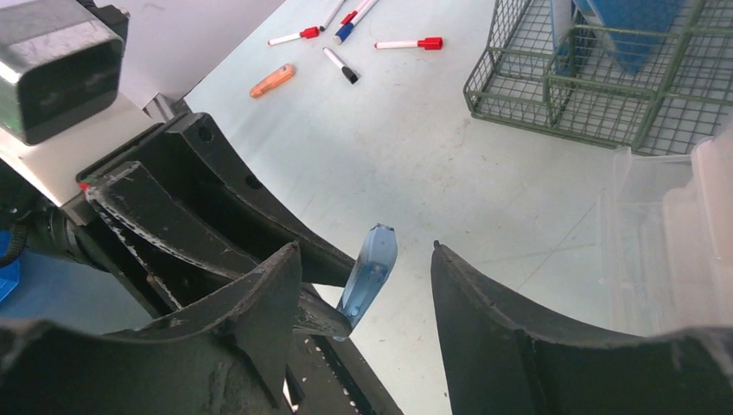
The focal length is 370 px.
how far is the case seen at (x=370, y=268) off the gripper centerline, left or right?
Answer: Around 0.2 centimetres to the right.
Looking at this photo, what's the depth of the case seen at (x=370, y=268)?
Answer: About 14.9 centimetres from the camera.
